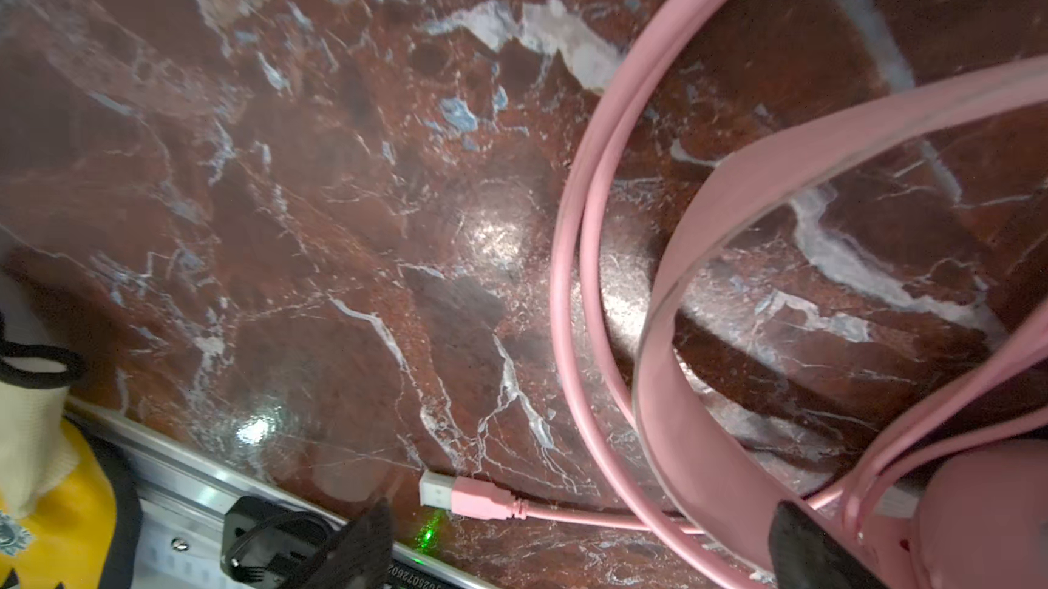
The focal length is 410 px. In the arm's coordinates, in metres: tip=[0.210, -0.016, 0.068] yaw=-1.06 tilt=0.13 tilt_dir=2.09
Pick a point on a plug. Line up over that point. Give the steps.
Plug: pixel (469, 498)
Going straight down, the gripper lands at: (581, 430)
Gap right in the picture ≈ -0.053 m
Gap up in the picture ≈ -0.069 m
Picture right, in the arm's axes = (cos(yaw), sin(yaw)) = (cos(-1.06), sin(-1.06)) = (0.489, -0.872)
Picture up, in the arm's axes = (-sin(yaw), cos(yaw)) = (0.872, 0.489)
Move = gap right · picture right + gap up · picture up = -0.053 · (0.489, -0.872) + (-0.069) · (0.872, 0.489) = (-0.086, 0.012) m
Goal = tip + move = (0.210, -0.016) + (-0.086, 0.012) = (0.124, -0.004) m
Distance to move = √((-0.086)² + 0.012²) = 0.087 m
Lined up before the move (within 0.02 m)? 0.087 ≥ 0.02, so no
